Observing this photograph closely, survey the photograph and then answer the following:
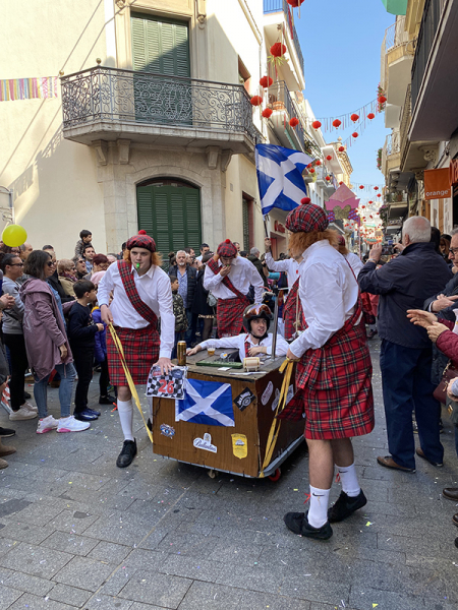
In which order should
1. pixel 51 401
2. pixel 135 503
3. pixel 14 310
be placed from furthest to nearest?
pixel 51 401
pixel 14 310
pixel 135 503

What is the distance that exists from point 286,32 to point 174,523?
2169 cm

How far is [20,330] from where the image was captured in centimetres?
507

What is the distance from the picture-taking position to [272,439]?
325cm

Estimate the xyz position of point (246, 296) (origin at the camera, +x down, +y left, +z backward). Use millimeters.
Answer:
(-120, -248, -6203)

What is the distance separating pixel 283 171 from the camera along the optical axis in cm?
499

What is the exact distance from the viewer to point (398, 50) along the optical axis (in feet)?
47.7

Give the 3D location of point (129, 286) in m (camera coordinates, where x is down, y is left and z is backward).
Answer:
(-0.16, 0.86, -3.85)

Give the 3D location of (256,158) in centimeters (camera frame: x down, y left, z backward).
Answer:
(-161, -31, -488)

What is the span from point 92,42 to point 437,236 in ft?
36.6

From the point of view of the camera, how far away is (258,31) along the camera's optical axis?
17016 mm

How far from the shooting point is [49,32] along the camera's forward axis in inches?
458

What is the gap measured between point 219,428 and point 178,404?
0.38m

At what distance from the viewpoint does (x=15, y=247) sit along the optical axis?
6508 millimetres

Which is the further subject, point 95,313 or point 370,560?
point 95,313

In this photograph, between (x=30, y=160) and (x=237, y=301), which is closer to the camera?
(x=237, y=301)

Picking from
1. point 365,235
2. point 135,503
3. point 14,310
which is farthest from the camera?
point 365,235

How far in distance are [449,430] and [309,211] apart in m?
3.11

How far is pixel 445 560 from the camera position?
2545 millimetres

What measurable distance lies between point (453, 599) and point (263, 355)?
78.2 inches

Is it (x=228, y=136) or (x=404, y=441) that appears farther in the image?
(x=228, y=136)

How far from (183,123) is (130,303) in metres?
9.84

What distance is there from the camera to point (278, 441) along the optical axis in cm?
341
